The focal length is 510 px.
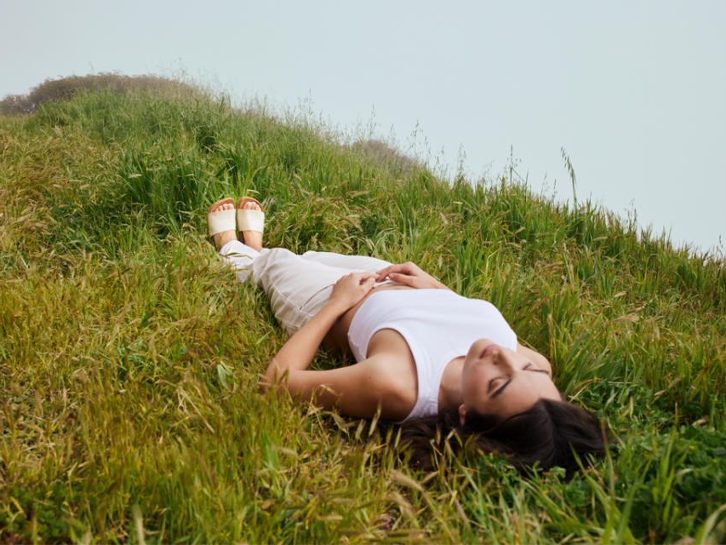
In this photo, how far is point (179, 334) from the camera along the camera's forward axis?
2488 millimetres

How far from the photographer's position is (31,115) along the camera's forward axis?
788 centimetres

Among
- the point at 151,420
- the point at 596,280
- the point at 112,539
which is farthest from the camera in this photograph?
the point at 596,280

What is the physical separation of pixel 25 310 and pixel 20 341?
0.25 m

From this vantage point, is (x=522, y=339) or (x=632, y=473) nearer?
(x=632, y=473)

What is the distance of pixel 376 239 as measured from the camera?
13.6 feet

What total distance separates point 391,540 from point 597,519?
0.72 metres

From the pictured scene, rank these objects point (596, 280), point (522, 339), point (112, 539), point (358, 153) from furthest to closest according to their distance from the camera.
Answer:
1. point (358, 153)
2. point (596, 280)
3. point (522, 339)
4. point (112, 539)

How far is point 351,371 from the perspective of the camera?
2.10 meters

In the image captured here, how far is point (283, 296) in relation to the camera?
3.07m

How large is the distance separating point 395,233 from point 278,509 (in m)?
2.81

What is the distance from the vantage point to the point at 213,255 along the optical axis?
11.5 feet

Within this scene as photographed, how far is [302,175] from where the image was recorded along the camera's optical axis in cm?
474

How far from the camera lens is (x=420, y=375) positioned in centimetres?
218

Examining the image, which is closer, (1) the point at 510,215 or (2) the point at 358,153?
(1) the point at 510,215

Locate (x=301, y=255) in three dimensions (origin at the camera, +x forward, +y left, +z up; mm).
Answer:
(3612, 433, 117)

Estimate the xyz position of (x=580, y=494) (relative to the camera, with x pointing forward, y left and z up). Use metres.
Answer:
(1.78, -0.75, -0.76)

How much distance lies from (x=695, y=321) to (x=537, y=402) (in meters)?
2.42

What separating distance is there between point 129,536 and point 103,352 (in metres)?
1.13

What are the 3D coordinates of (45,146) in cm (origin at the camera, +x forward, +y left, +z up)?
(530, 333, 132)

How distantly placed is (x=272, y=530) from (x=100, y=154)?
15.5 ft

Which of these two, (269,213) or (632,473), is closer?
(632,473)

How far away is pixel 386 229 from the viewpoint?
425 cm
